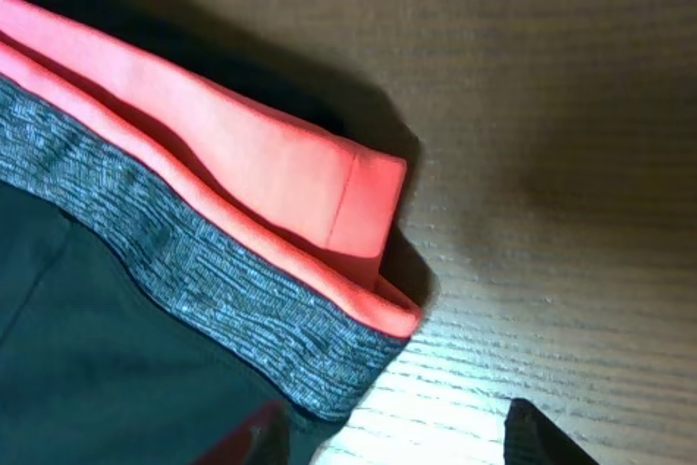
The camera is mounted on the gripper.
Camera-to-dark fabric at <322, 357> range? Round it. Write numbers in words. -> six inches
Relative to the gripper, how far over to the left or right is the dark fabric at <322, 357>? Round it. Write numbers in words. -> left one inch
